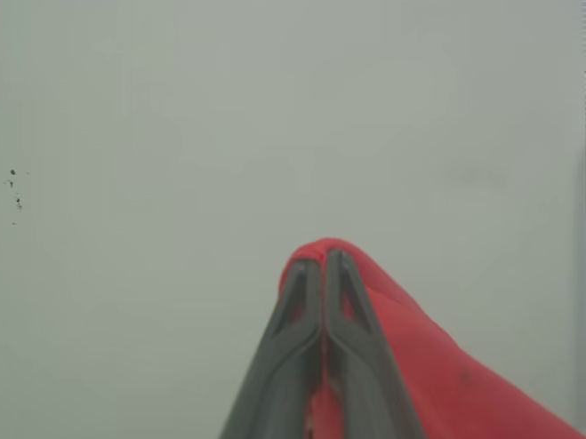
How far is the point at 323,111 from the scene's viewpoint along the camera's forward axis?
2.126 ft

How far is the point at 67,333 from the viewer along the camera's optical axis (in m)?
0.425

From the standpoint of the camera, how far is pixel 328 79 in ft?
2.112

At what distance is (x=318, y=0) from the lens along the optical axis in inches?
24.96

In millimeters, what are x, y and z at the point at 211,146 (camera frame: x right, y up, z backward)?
(-113, 102, -629)

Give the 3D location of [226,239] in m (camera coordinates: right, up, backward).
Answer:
(-0.095, -0.029, -0.643)

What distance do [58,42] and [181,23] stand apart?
0.160m

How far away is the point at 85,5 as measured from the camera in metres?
0.607

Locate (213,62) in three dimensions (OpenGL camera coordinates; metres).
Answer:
(-0.108, 0.217, -0.623)

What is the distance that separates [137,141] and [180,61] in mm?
124

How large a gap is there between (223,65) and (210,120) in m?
0.079

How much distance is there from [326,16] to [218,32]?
0.156m

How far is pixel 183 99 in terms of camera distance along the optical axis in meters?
0.620

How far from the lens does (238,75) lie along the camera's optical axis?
0.627m

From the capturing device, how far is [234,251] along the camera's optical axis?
2.122 feet

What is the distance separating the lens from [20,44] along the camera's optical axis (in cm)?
59.7

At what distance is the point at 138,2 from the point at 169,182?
24.5 centimetres

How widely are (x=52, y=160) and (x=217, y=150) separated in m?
0.208
